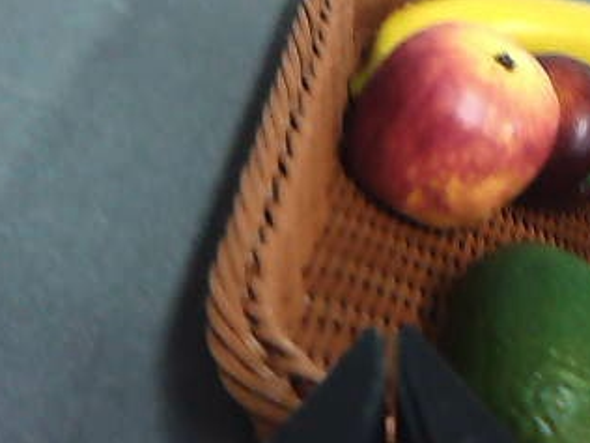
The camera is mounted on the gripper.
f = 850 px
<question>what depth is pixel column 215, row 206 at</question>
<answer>29.4 centimeters</answer>
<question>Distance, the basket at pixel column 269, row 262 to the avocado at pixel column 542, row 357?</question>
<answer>8.7 centimeters</answer>
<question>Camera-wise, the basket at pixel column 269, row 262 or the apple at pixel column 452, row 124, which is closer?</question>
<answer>The basket</answer>
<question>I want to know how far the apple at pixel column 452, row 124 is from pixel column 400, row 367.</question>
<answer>17.6 centimeters</answer>
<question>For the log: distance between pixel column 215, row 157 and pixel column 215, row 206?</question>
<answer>2.4 centimeters</answer>
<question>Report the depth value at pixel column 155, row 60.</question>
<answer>33.4 centimeters</answer>
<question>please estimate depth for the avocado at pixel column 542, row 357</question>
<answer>23.1 centimeters</answer>
